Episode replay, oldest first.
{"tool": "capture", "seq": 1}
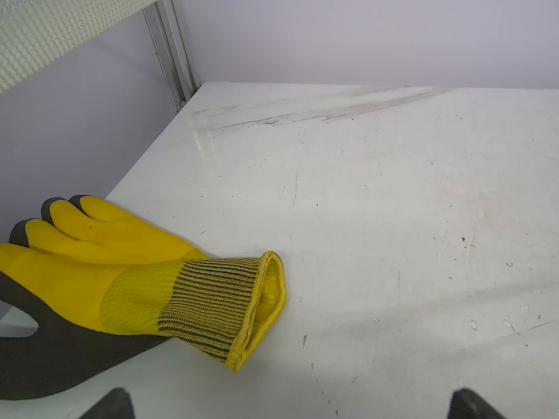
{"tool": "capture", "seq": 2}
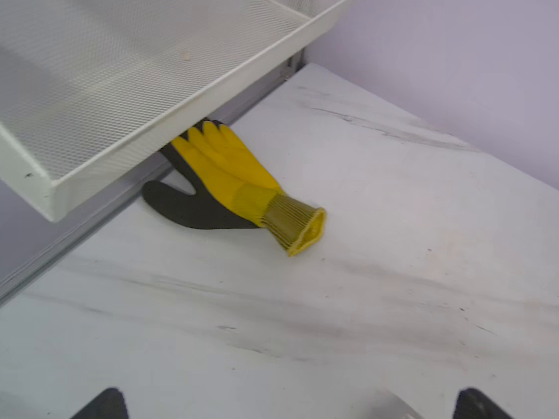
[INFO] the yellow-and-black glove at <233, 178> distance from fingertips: 30.4 cm.
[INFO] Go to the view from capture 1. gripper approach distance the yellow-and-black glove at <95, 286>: 10.1 cm.
